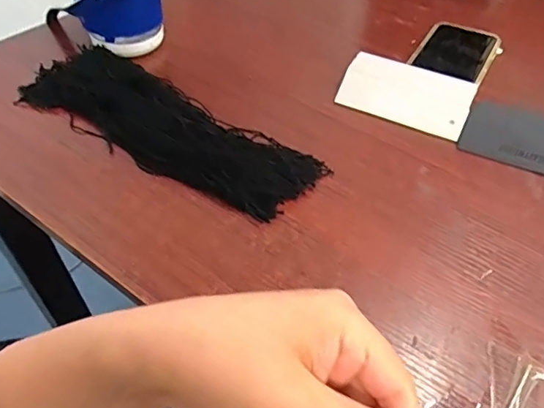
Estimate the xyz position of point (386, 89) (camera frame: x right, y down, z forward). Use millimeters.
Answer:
(116, -115, 500)

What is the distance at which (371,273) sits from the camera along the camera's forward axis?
0.355 metres

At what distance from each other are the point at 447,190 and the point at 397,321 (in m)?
0.140

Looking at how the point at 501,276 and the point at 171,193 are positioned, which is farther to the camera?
the point at 171,193

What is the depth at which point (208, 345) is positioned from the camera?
16.9cm

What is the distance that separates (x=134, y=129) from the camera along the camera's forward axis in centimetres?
46.0

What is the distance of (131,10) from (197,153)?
182 millimetres

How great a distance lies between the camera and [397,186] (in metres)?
0.421

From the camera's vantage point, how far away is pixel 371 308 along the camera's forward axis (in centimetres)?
33.2

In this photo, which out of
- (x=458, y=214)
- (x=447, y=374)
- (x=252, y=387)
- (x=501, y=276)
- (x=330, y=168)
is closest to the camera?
(x=252, y=387)

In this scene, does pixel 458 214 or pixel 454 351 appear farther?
pixel 458 214

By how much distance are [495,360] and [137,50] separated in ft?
1.540

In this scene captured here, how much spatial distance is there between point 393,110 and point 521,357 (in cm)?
26.7

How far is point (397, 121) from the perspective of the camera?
48.7 cm

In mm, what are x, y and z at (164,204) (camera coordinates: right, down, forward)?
(-87, 0, 414)

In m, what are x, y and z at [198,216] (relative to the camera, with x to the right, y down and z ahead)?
(-0.058, 0.010, 0.400)

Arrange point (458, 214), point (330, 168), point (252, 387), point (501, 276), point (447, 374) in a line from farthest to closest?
point (330, 168), point (458, 214), point (501, 276), point (447, 374), point (252, 387)

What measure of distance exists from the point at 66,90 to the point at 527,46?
523 millimetres

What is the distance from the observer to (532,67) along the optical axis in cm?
56.1

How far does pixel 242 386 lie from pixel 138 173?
305 millimetres

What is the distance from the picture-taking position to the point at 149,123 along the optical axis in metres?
0.460

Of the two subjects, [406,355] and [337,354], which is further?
[406,355]

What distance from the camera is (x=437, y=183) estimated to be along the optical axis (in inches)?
16.50
